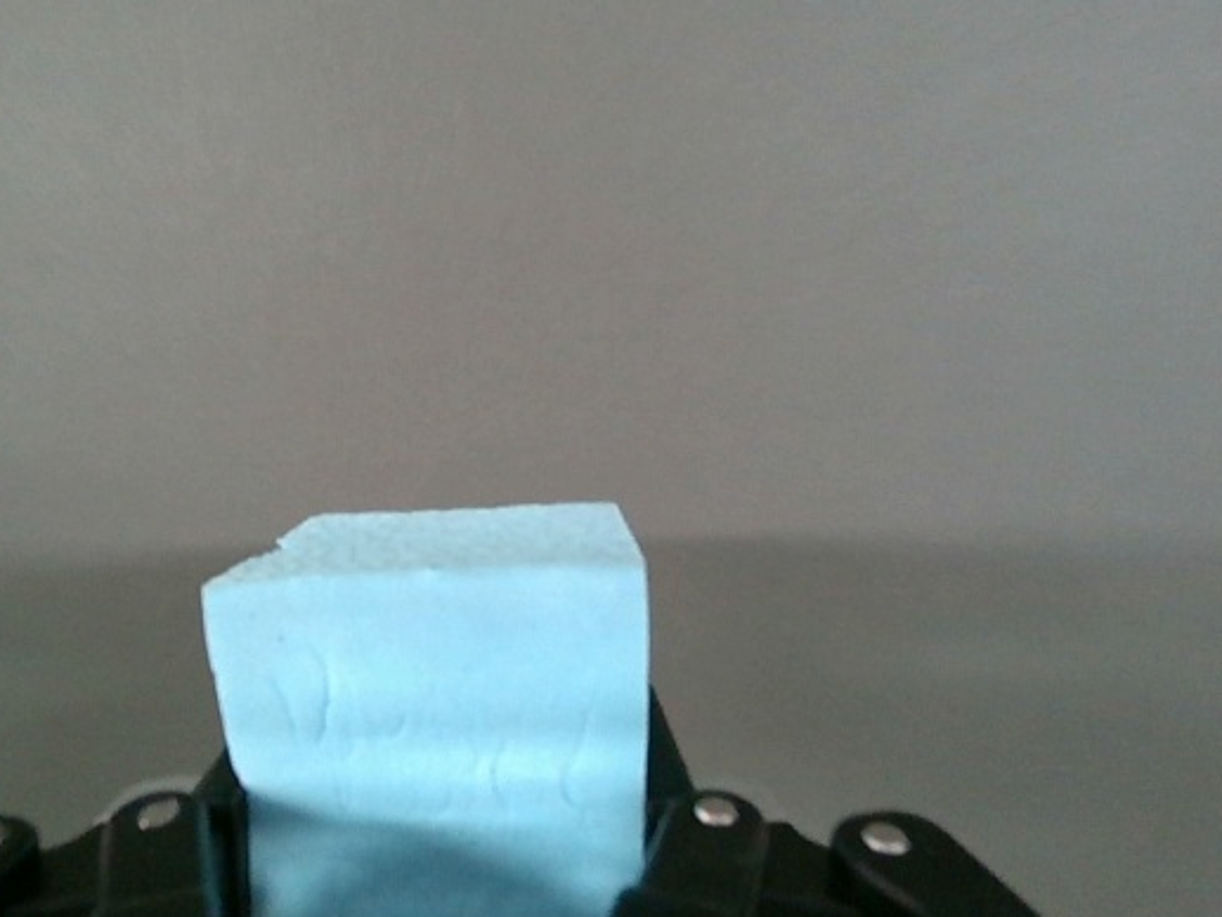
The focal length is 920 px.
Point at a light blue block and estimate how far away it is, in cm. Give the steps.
Location: (431, 674)
Edge pixels: (231, 757), (647, 739)
Apparent span = √((647 - 231)² + (757 - 739)²) = 416 px
Physical span ≈ 6.3 cm
Distance = focal length · physical span / apparent span = 920 · 6.3 / 416 = 13.9 cm
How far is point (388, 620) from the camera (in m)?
0.138
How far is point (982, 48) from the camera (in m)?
0.278
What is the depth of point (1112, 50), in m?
0.277
